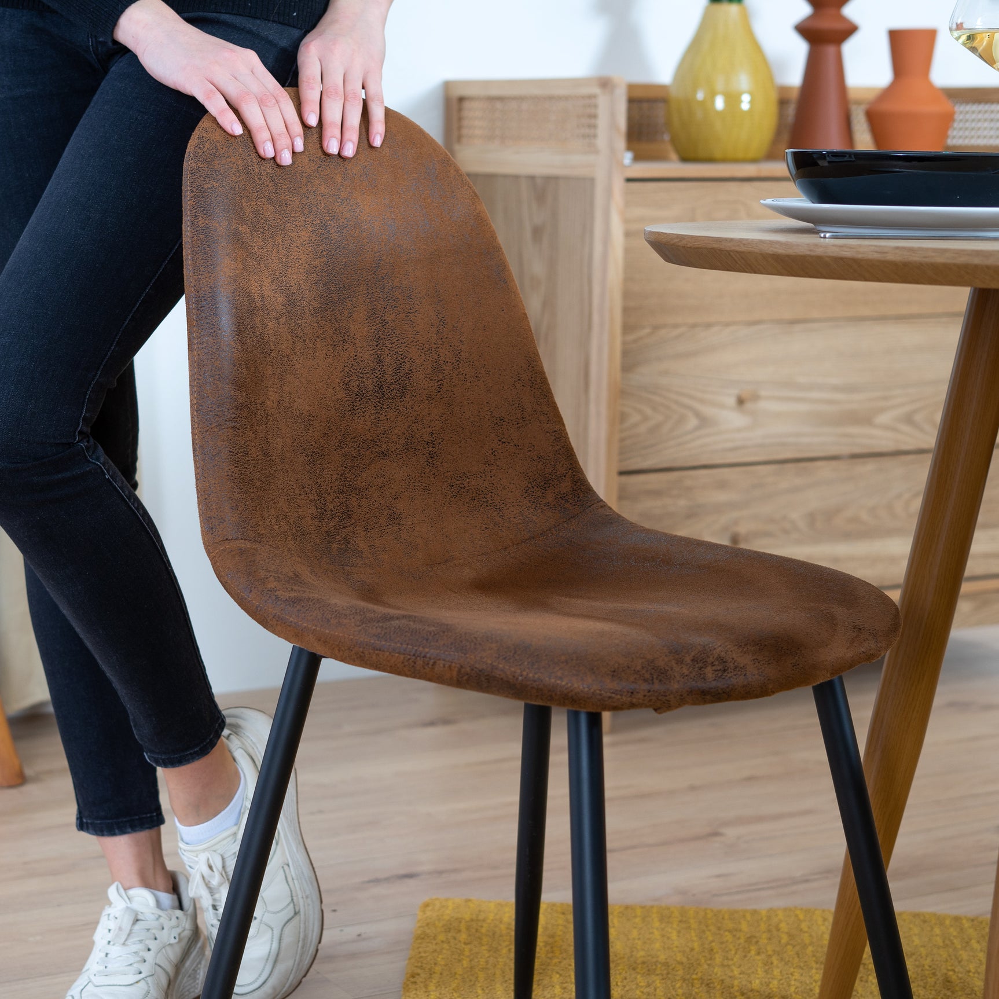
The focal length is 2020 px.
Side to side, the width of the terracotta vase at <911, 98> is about ten centimetres.
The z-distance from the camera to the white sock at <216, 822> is one hundred eighty-four centimetres.
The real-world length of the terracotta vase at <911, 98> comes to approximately sixteen centimetres.
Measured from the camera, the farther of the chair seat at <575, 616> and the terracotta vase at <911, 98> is the terracotta vase.
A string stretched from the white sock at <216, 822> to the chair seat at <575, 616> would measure forty-eight centimetres.
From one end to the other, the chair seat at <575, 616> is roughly forty-nine centimetres.
